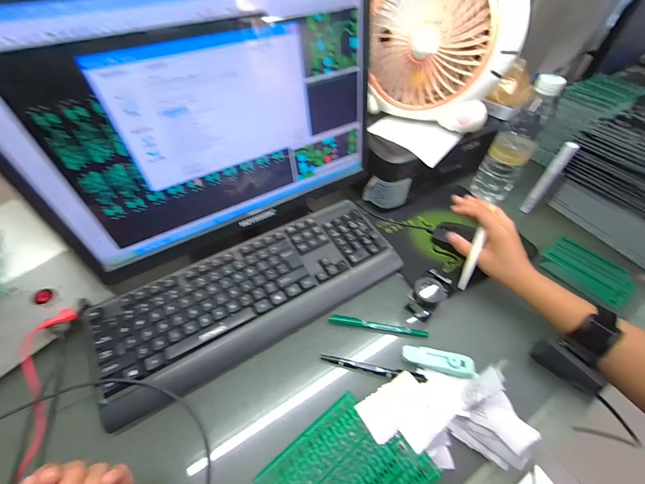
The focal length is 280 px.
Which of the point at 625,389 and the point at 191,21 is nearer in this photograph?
the point at 191,21

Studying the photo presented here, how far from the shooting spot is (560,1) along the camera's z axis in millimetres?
1180

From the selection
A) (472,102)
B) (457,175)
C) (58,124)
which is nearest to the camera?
(58,124)

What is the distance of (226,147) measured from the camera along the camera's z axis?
36.3 centimetres

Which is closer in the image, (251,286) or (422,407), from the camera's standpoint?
(422,407)

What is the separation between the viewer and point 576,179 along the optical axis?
19.84 inches

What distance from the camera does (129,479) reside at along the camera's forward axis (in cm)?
26.1

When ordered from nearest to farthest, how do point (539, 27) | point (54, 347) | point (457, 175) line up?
point (54, 347) < point (457, 175) < point (539, 27)

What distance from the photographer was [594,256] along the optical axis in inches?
17.72

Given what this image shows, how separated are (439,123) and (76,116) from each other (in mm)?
518

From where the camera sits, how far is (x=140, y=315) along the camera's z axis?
0.373 meters

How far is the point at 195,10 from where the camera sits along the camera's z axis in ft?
0.914

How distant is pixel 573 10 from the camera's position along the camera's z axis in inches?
46.17

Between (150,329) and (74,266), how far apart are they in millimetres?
121

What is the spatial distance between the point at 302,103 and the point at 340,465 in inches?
15.64

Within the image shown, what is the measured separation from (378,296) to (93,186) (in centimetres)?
38.9

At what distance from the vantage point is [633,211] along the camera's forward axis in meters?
0.451

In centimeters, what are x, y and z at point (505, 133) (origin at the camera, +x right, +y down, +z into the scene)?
(32.2, -19.1, 49.7)

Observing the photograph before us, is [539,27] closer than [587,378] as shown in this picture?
No

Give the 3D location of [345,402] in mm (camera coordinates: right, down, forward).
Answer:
(21, 142, 249)

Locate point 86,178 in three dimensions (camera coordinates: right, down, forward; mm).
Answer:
(-251, -68, 301)

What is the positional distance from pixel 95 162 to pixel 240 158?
0.155 meters

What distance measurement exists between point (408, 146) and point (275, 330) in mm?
415
